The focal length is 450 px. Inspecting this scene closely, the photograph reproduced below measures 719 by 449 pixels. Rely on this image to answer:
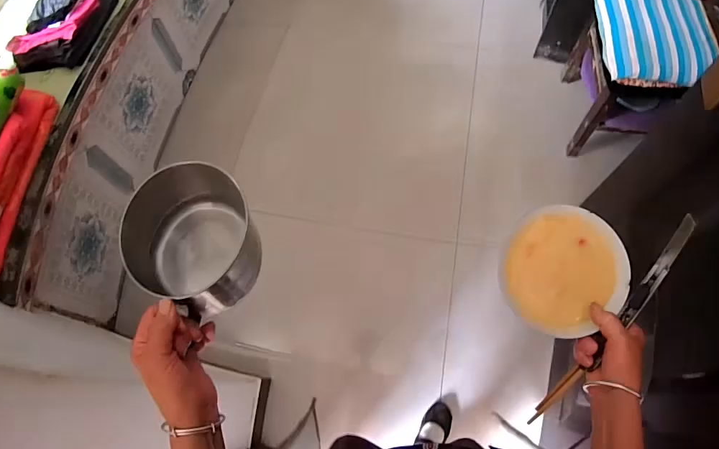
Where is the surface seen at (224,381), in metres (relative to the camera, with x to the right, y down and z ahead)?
(-0.418, 0.463, 1.221)

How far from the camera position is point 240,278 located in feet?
1.533

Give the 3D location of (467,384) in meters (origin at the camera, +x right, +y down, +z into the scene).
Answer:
(0.316, 0.513, 1.318)

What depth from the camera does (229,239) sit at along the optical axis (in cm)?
47.0

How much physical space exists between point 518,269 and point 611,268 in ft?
0.373

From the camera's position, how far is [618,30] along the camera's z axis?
38.76 inches

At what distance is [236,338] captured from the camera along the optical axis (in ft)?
4.677

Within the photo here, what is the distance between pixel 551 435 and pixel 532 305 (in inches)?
36.16

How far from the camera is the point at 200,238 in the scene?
47.0cm

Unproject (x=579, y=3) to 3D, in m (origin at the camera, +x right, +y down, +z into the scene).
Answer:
(0.763, -0.801, 1.314)

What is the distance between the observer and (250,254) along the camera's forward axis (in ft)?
1.513

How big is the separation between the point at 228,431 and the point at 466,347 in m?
0.787

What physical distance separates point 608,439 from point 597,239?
0.770 ft

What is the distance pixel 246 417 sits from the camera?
3.877 ft

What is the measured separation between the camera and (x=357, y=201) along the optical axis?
1459mm

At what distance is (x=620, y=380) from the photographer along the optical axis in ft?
1.206

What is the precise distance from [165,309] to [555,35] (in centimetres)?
168.9
